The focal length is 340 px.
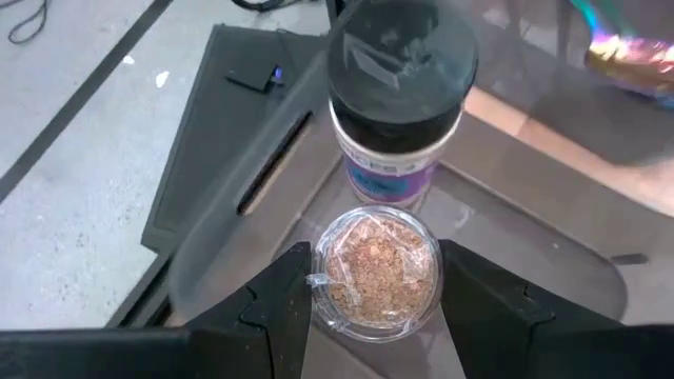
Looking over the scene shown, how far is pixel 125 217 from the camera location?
1.121 metres

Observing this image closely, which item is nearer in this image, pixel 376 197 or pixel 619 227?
pixel 376 197

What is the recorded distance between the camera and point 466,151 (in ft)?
0.680

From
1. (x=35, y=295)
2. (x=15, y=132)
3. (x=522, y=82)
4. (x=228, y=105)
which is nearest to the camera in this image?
(x=522, y=82)

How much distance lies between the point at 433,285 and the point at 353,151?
0.169 feet

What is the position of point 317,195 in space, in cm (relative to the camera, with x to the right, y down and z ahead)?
(-1.4, 0.1, 20.8)

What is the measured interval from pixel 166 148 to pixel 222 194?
1172mm

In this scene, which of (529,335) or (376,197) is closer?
(529,335)

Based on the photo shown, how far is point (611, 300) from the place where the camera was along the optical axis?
7.10 inches

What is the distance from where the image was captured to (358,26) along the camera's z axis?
100 mm

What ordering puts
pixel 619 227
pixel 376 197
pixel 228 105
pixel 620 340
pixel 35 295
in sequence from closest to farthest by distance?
pixel 620 340, pixel 376 197, pixel 619 227, pixel 228 105, pixel 35 295

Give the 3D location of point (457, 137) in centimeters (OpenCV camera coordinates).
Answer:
(7.2, -3.4, 21.0)

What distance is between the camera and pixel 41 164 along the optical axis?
121.0 centimetres

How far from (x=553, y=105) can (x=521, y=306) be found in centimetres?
18.8

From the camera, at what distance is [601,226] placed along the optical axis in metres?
0.189

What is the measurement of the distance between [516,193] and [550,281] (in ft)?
0.170

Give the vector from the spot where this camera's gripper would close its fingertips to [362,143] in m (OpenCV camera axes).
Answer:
(-0.003, -0.035, 0.000)

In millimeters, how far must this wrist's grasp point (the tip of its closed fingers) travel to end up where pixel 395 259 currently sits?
15

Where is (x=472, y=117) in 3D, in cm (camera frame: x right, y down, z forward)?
(8.2, -4.7, 21.1)

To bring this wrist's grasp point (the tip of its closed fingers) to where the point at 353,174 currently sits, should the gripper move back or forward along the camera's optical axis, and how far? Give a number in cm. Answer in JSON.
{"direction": "forward", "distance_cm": 4.2}

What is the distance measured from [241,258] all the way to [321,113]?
103mm

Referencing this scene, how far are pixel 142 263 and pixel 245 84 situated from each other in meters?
0.762

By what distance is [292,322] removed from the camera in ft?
0.250

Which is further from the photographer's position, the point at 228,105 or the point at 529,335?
the point at 228,105

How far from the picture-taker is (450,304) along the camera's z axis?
9.2cm

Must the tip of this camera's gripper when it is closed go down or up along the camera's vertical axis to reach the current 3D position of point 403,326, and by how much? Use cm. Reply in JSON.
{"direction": "down", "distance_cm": 1.8}

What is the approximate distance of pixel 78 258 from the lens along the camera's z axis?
110.6 cm
